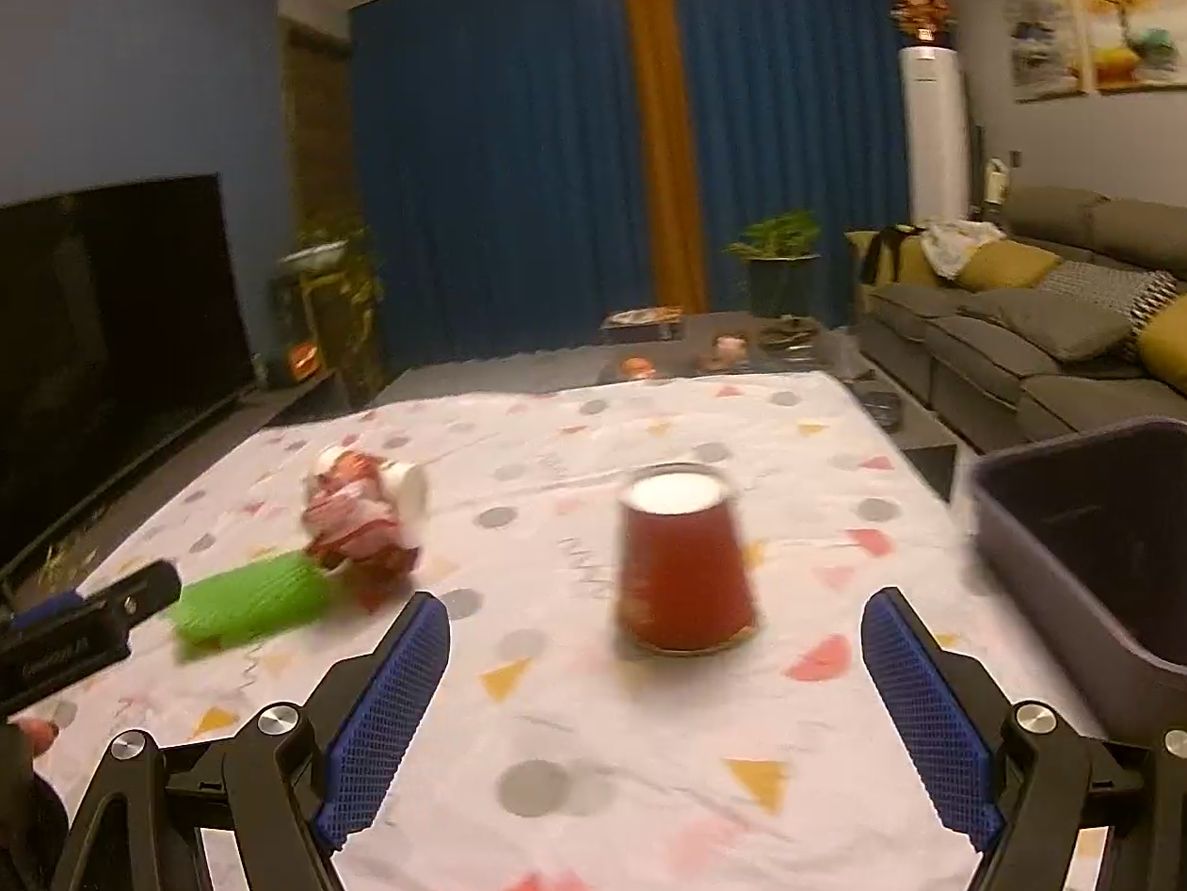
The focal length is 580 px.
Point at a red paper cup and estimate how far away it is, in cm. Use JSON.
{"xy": [684, 588], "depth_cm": 27.0}
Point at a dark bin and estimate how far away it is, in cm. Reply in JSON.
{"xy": [1129, 575], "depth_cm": 35.7}
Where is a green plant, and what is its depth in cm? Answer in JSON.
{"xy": [789, 234], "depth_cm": 139.7}
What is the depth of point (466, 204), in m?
3.008
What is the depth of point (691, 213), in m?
3.085
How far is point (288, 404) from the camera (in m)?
1.737
